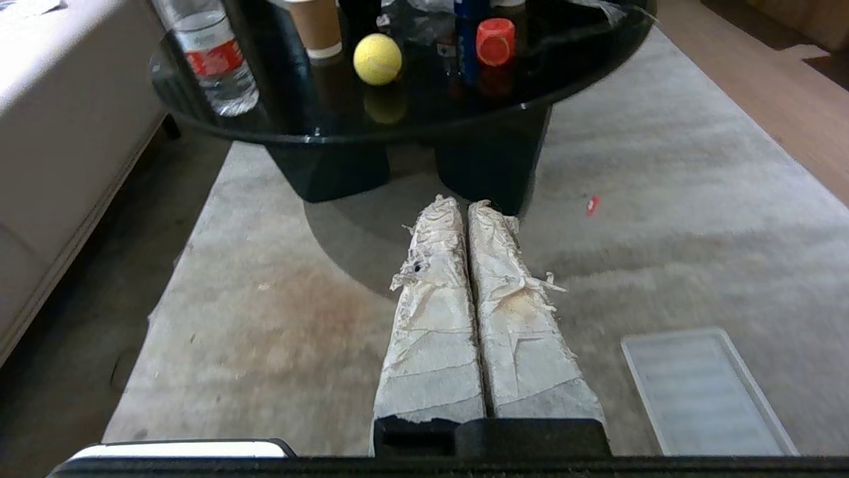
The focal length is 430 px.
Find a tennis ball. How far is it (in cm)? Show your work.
Location: (379, 52)
Endpoints: (377, 33), (377, 85)
Span in the image = 85 − 33 = 52 px
Physical span ≈ 6.6 cm
Depth = focal length × physical span / span in the image = 430 × 6.6 / 52 = 54.6 cm
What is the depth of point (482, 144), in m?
0.88
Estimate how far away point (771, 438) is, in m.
0.63
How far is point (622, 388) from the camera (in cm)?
70.5
